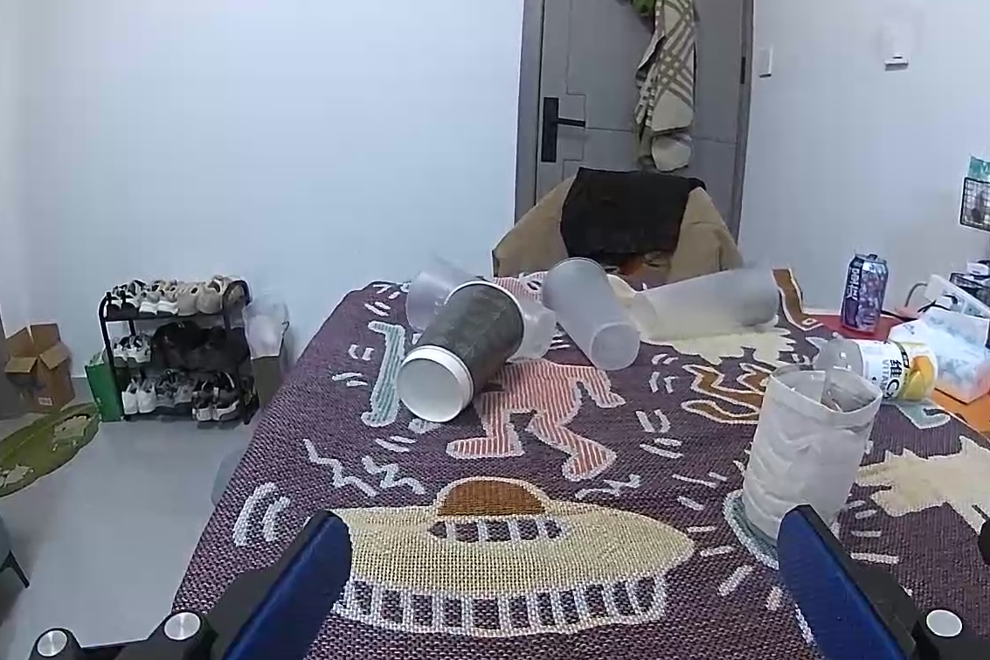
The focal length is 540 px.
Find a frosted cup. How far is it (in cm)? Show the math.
Pixel: (578, 289)
Edge pixels: (568, 334), (617, 296)
Span in the image = √((617 - 568)² + (334 - 296)²) = 62 px
Actual span ≈ 6.9 cm
Distance from the camera = focal length · actual span / span in the image = 540 · 6.9 / 62 = 60.1 cm
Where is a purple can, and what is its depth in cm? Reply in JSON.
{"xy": [865, 289], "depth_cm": 70.7}
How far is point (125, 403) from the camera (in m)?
1.63
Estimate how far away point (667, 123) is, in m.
1.72
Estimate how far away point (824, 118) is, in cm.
143.5
